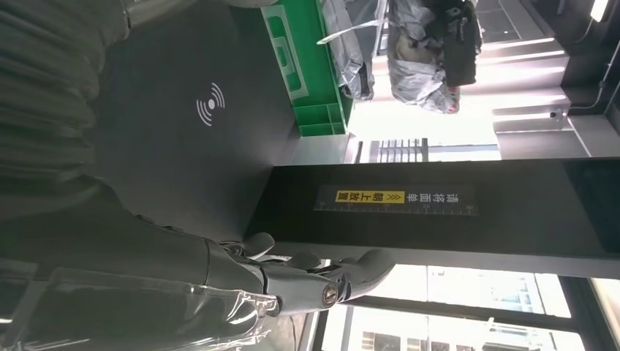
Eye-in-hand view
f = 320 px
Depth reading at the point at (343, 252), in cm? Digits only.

40.7

